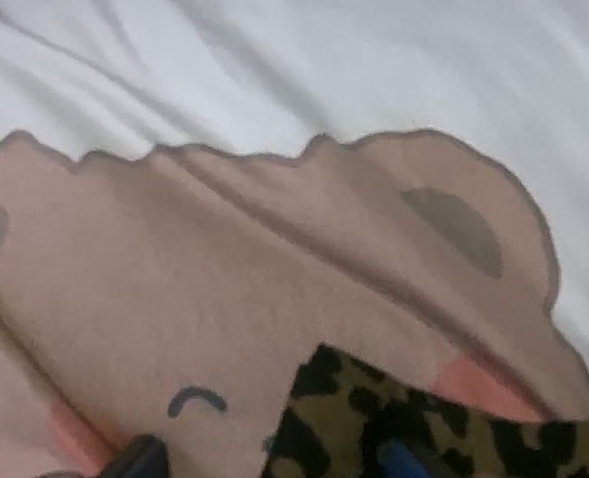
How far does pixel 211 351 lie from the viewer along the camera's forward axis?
0.153 meters

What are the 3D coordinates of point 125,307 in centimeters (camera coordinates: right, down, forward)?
(-4.3, 1.7, 15.6)

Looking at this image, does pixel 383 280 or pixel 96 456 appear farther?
pixel 383 280

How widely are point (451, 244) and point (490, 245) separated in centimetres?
1.2

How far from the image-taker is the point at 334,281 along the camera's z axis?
0.164 meters

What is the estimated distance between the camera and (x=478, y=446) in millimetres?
144

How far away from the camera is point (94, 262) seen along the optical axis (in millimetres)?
160

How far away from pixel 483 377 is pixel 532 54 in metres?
0.121

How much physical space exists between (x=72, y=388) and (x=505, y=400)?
11.0 cm

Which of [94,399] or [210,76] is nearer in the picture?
[94,399]

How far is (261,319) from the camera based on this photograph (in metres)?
0.158

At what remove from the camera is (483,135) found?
0.189m

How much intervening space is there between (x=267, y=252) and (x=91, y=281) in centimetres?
4.7

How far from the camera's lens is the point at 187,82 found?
187 millimetres

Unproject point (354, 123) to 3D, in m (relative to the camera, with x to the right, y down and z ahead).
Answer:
(0.018, -0.034, 0.185)

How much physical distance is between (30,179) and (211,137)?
5.3 cm

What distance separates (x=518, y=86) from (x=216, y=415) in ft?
0.474

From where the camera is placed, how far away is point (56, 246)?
160 millimetres

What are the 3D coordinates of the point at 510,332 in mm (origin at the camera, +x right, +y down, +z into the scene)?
(58, 24, 161)

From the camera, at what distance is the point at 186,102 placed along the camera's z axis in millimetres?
184
